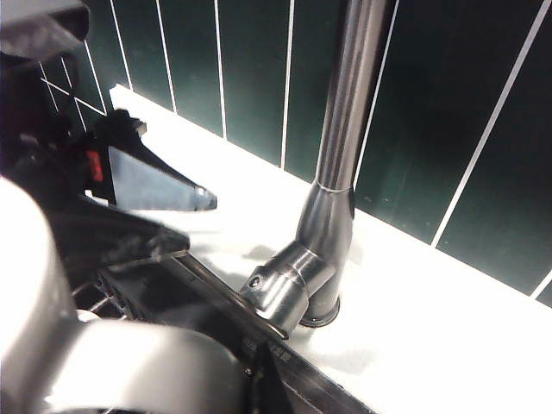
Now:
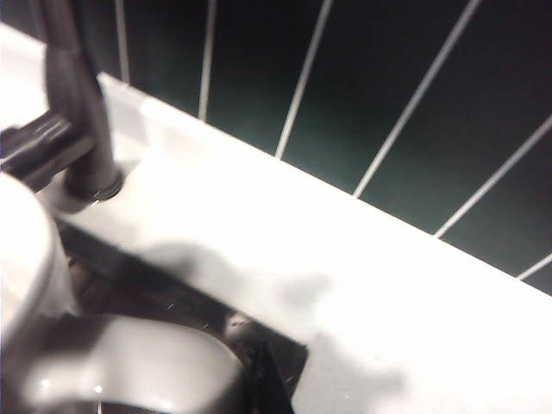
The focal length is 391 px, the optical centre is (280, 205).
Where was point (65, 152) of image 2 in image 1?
[310, 285]
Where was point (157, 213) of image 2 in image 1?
[379, 348]
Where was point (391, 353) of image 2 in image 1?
out of view
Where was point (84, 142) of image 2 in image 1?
[326, 274]
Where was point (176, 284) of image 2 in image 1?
out of view
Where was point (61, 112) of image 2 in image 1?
[312, 247]
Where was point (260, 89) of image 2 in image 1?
[530, 224]
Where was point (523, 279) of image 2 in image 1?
out of view
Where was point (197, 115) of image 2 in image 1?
[428, 241]
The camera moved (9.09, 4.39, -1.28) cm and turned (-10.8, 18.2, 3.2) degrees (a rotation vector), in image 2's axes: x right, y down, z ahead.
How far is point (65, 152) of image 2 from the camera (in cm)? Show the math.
Match in image 1: (310, 285)
Lens distortion: small
With the camera's turn undone = (310, 285) rotated by (10.8, -18.2, -3.2) degrees = (187, 212)
Disparity in x = 187 - 65 = 122 px
Pixels from centre = 187 - 280 = -93 px
Depth = (focal length * move right - pixels from centre * move ahead) / disparity = (391 * 9.09 - (-93) * (-1.28)) / 122 = (3554.19 - 119.04) / 122 = 3435.15 / 122 = 28.2 cm
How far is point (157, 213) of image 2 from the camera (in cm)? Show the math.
Match in image 1: (379, 348)
Lens distortion: small
With the camera's turn undone = (379, 348) rotated by (10.8, -18.2, -3.2) degrees = (256, 264)
Disparity in x = 256 - 157 = 99 px
Pixels from centre = 256 - 280 = -24 px
Depth = (focal length * move right - pixels from centre * move ahead) / disparity = (391 * 9.09 - (-24) * (-1.28)) / 99 = (3554.19 - 30.72) / 99 = 3523.47 / 99 = 35.6 cm
